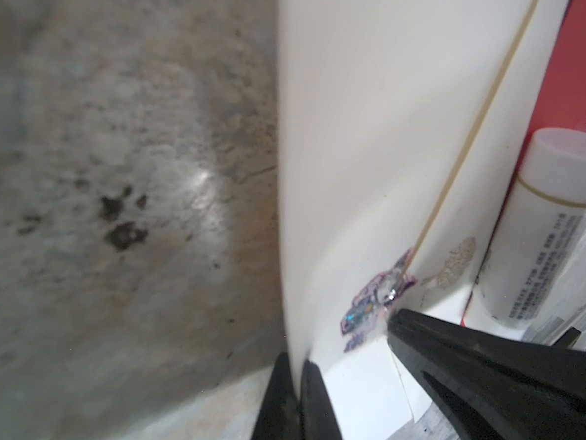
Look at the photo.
Horizontally speaking, is the white tube at pixel (548,232) right of the tool tip? yes
how far ahead along the gripper direction is the white tube at pixel (548,232) 1.4 in
From the gripper's perspective, how far above or below its aim is the white tube at pixel (548,232)? up: 0.7 in
